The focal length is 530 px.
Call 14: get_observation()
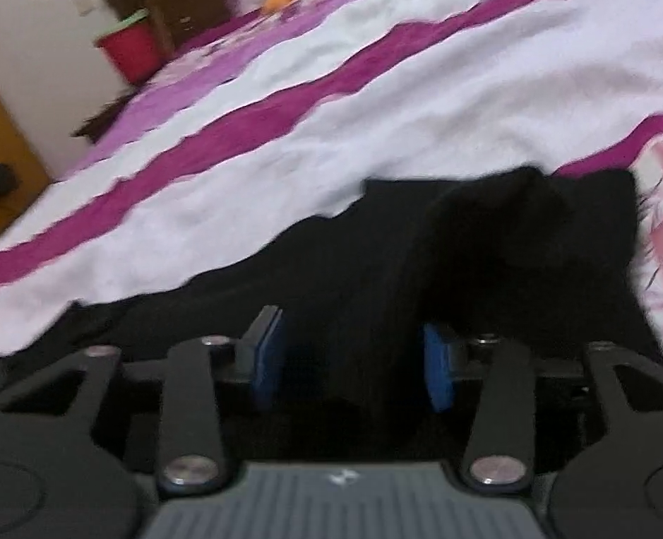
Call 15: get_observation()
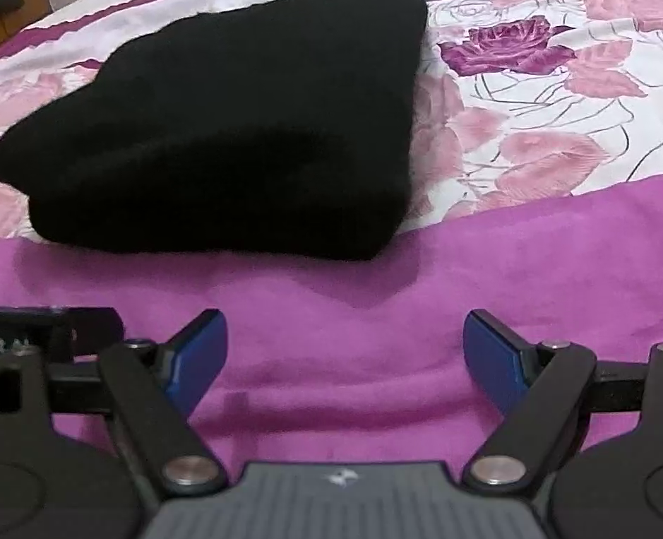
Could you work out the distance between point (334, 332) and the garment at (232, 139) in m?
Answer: approx. 0.078 m
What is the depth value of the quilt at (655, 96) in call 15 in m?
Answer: approx. 0.217 m
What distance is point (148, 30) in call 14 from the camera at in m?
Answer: approx. 1.874 m
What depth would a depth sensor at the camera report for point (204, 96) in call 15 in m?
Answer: approx. 0.213 m
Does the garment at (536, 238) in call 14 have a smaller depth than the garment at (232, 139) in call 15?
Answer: yes
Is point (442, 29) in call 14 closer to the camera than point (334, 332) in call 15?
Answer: no
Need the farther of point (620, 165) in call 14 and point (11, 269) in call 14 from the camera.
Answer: point (11, 269) in call 14
